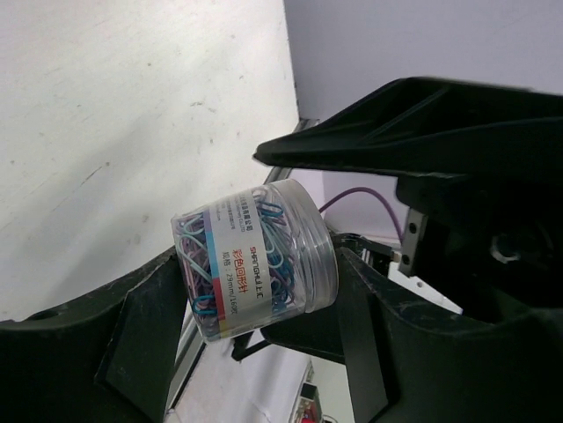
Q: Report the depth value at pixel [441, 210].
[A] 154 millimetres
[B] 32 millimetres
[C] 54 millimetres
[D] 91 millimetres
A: [A] 154 millimetres
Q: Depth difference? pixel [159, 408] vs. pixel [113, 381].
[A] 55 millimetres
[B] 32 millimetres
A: [B] 32 millimetres
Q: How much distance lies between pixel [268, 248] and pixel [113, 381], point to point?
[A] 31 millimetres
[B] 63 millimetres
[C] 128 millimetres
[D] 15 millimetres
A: [B] 63 millimetres
